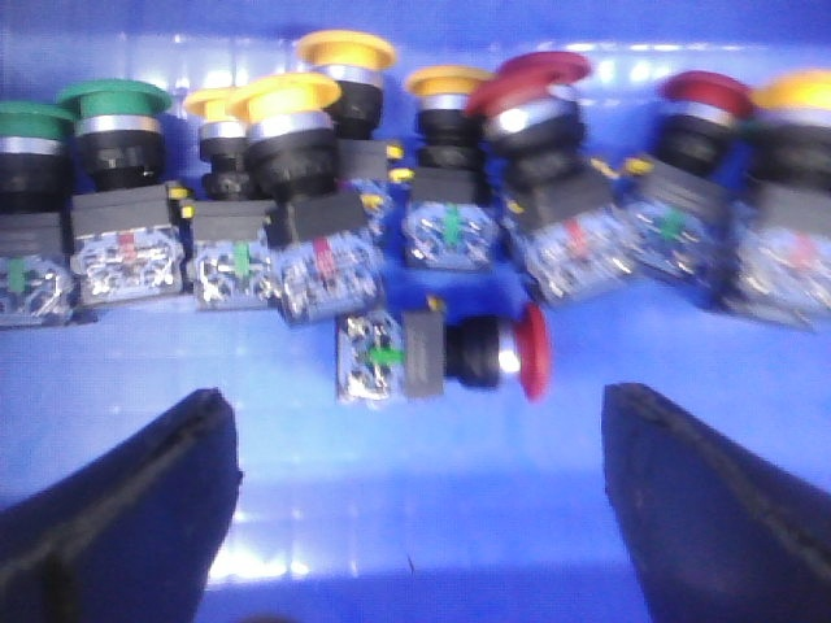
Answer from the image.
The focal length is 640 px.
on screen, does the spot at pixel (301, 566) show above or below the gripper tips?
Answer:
In the picture, the spot at pixel (301, 566) is below the gripper tips.
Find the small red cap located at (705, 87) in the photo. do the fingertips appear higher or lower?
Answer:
In the photo, the fingertips appear lower than the small red cap located at (705, 87).
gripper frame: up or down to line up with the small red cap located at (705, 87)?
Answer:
For pointing at the small red cap located at (705, 87), the required vertical shift in the gripper's frame is up.
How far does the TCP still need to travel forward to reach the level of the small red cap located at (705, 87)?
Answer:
The axial distance from the jaws to the small red cap located at (705, 87) is 14.6cm.
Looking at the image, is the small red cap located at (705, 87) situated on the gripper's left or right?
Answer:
Horizontally, the small red cap located at (705, 87) is offset from the gripper to the right.
